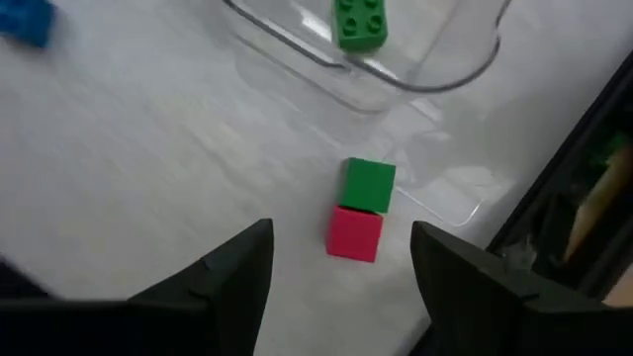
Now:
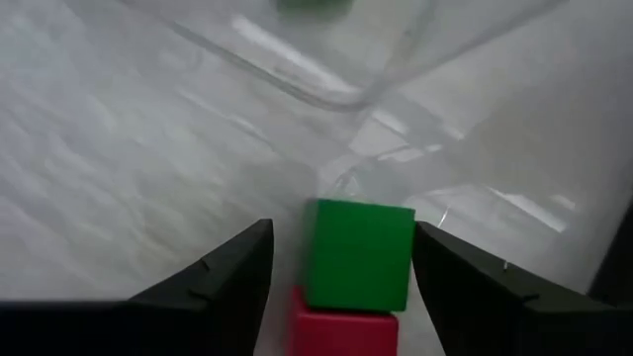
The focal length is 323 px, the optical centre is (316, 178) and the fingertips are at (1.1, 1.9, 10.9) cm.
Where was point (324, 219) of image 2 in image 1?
[352, 167]
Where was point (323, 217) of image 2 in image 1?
[352, 166]
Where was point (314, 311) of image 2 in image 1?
[343, 208]
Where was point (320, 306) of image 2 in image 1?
[346, 205]
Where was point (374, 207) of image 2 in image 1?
[377, 163]
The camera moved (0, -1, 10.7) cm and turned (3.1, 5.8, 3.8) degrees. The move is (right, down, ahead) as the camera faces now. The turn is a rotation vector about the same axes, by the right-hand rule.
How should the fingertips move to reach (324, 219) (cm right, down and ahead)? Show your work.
Same point in image 1: (352, 167)
Lens distortion: small
Without the rotation = (352, 167) rotated by (-3.1, -5.8, -3.8) degrees = (319, 183)
Parallax in y = 183 - 219 = -36 px
Pixels from centre = 183 - 178 = 5 px
Depth = (focal length * move down - pixels from centre * move ahead) / parallax = (323 * (-1) - 5 * 10.7) / (-36) = (-323 - 53.5) / (-36) = -376.5 / (-36) = 10.5 cm
Right of the camera = (x - centre x) * depth / focal length = (324 - 316) * 10.5 / 323 = 0.3 cm
Down from the camera = (y - centre y) * depth / focal length = (219 - 178) * 10.5 / 323 = 1.3 cm
From the fingertips = (right, down, depth) - fingertips = (0.3, 1.3, 10.5) - (1.1, 1.9, 10.9) = (-0.8, -0.6, -0.4) cm
Is that point where the fingertips would close? yes
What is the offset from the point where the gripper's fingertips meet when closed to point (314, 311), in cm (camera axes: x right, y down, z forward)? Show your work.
Same point in image 1: (343, 208)
Lens distortion: small
Without the rotation = (343, 208) rotated by (-3.1, -5.8, -3.8) degrees = (313, 225)
Parallax in y = 225 - 311 = -86 px
Pixels from centre = 225 - 178 = 47 px
Depth = (focal length * move down - pixels from centre * move ahead) / parallax = (323 * (-1) - 47 * 10.7) / (-86) = (-323 - 502.9) / (-86) = -825.9 / (-86) = 9.6 cm
Right of the camera = (x - centre x) * depth / focal length = (314 - 316) * 9.6 / 323 = -0.1 cm
Down from the camera = (y - centre y) * depth / focal length = (311 - 178) * 9.6 / 323 = 4.0 cm
From the fingertips = (right, down, depth) - fingertips = (-0.1, 4.0, 9.6) - (1.1, 1.9, 10.9) = (-1.2, 2.1, -1.3) cm
Is that point where the fingertips would close? maybe
